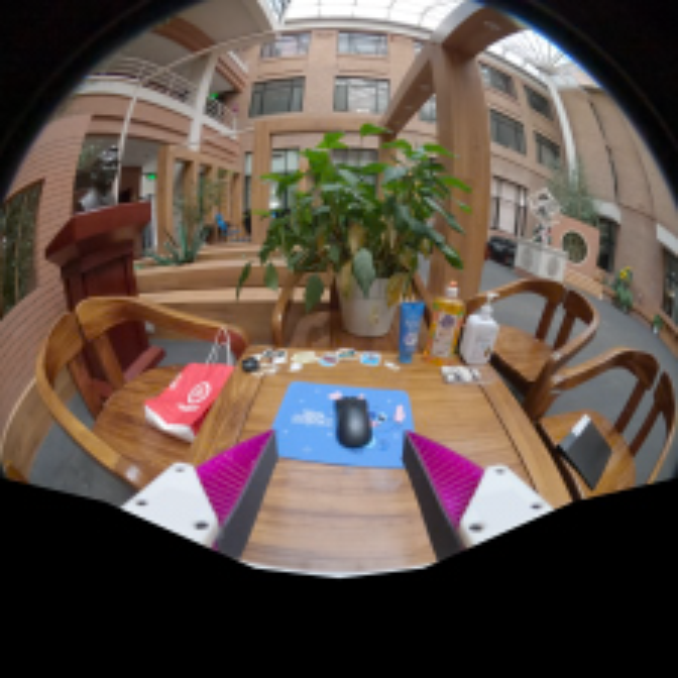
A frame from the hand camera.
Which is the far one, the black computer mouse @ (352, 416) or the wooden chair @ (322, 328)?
The wooden chair
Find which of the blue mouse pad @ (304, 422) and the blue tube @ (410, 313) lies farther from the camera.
The blue tube
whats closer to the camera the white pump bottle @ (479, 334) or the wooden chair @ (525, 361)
The white pump bottle
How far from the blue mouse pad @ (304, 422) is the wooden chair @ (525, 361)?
105.0 centimeters
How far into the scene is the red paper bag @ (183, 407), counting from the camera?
64.1 centimeters
